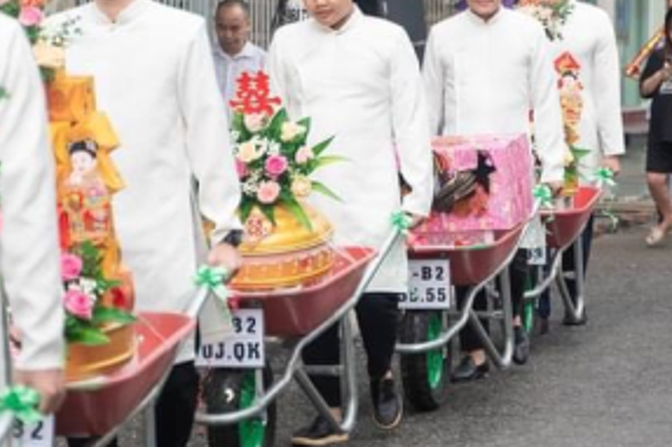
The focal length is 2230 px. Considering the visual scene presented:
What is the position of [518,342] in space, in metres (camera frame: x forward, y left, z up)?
(10.82, -0.88, -0.58)

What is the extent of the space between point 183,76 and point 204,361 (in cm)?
117

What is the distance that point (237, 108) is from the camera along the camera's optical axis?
8.16 m

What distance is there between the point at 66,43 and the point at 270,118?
4.71 ft

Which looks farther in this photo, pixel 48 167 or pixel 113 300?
pixel 113 300

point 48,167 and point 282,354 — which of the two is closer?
point 48,167

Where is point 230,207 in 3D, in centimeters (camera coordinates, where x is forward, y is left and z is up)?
(675, 32, 5)

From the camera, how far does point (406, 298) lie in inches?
360

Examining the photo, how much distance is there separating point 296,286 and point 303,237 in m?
0.24

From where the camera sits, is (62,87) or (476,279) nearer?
(62,87)

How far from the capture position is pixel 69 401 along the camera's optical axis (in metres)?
5.61

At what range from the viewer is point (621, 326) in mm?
12008

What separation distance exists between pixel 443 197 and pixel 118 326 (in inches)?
142

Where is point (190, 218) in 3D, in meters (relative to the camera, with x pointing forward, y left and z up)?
(6.86, 0.44, 0.01)

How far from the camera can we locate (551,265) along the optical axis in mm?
11202

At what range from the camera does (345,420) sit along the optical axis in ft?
28.2

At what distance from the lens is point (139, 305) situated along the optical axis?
6816 mm

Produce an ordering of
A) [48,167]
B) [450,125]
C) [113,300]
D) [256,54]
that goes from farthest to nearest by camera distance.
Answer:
1. [256,54]
2. [450,125]
3. [113,300]
4. [48,167]

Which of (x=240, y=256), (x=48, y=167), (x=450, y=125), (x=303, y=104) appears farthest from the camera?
(x=450, y=125)

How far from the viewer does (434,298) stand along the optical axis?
9.18 metres

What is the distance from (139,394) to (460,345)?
486 centimetres

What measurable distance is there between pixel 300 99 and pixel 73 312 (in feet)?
10.5

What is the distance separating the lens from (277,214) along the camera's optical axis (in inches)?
309
